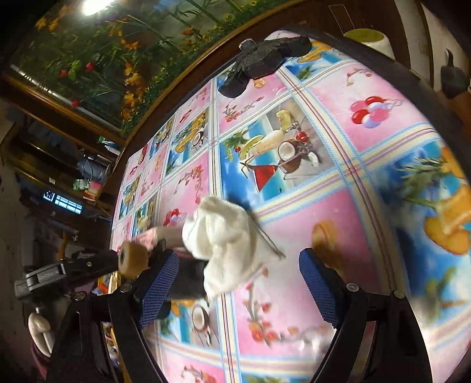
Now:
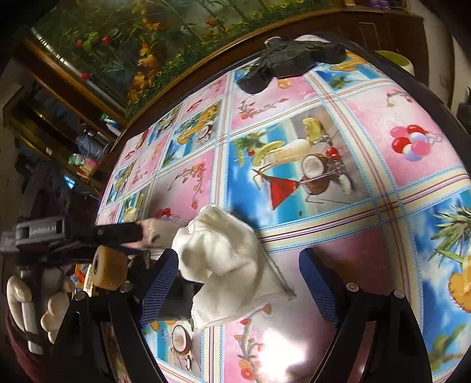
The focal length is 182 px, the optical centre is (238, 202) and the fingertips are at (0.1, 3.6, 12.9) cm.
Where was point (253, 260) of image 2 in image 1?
[247, 232]
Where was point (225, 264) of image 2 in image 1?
[225, 238]
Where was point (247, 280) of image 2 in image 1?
[244, 250]
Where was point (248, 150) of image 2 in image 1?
[235, 147]
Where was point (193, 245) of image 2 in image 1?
[198, 228]
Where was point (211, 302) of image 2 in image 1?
[218, 272]
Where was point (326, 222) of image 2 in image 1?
[301, 193]
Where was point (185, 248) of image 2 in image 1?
[192, 232]
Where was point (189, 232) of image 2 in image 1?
[193, 219]
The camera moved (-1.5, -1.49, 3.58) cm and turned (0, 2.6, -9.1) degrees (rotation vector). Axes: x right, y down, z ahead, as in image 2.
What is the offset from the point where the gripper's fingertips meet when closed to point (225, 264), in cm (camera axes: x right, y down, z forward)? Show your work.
Same point in image 1: (225, 238)
Lens distortion: too large to triangulate
Estimated depth ~ 11.9 cm
Right of the camera ~ -0.9 cm
Down from the camera ~ 4.2 cm
Offset = (right, down, depth) - fingertips = (-0.9, 4.2, 11.9) - (0.1, 3.6, 12.9) = (-1.0, 0.6, -1.0) cm
Between the fingers? yes
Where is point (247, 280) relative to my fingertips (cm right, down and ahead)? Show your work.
Same point in image 1: (244, 250)
Lens distortion: too large to triangulate
Estimated depth ~ 11.9 cm
Right of the camera ~ 0.6 cm
Down from the camera ~ 5.5 cm
Offset = (right, down, depth) - fingertips = (0.6, 5.5, 11.9) - (0.1, 3.6, 12.9) = (0.5, 1.9, -1.0) cm
Between the fingers? maybe
